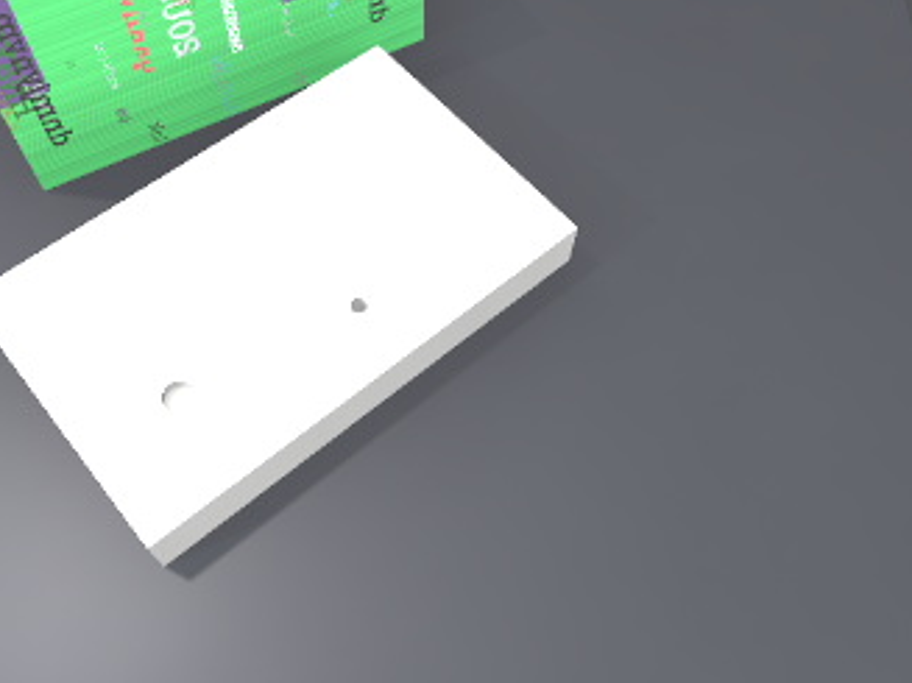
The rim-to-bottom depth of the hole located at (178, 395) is 0.3 cm.
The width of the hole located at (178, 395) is 0.9 cm.
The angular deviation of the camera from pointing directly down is 28 deg.
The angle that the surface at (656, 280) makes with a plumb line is 90 deg.
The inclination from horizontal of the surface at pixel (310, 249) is 0 deg.
